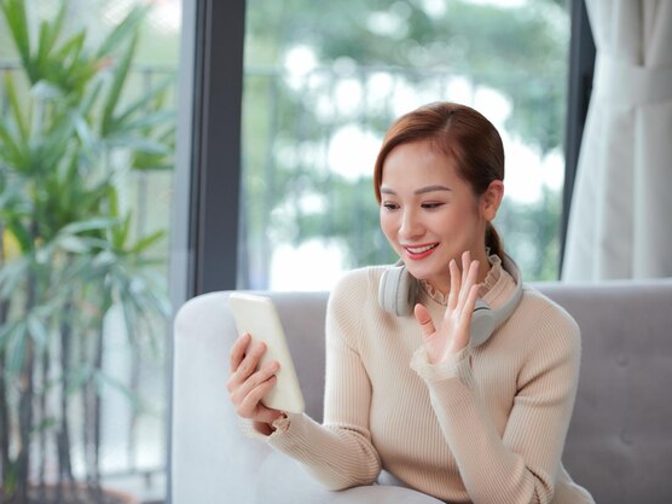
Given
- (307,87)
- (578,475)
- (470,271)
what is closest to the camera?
(470,271)

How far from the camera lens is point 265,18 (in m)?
4.38

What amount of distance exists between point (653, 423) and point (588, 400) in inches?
7.0

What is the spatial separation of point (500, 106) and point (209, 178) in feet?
6.84

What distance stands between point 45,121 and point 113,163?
0.20 m

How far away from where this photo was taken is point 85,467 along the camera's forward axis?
8.82 feet

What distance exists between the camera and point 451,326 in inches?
60.7

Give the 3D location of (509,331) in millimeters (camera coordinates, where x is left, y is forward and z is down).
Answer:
(-291, 1753, 134)

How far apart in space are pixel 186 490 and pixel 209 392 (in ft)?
0.66

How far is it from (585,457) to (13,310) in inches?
54.8

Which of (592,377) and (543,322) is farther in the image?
(592,377)

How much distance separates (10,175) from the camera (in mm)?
2502

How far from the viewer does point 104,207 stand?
2.62 m

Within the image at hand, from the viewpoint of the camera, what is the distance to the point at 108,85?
2.62 metres

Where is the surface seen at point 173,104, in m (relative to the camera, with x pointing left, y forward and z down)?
(0.42, 2.71, -0.38)

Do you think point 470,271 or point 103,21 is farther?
point 103,21

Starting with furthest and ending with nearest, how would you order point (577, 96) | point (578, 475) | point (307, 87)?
point (307, 87), point (577, 96), point (578, 475)

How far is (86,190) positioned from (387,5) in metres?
2.80

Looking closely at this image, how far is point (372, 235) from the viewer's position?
4.13m

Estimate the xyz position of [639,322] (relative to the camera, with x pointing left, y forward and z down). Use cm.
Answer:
(-69, 236, 16)

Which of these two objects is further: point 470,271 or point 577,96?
point 577,96

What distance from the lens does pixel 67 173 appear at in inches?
101

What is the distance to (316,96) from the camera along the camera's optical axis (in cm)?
402
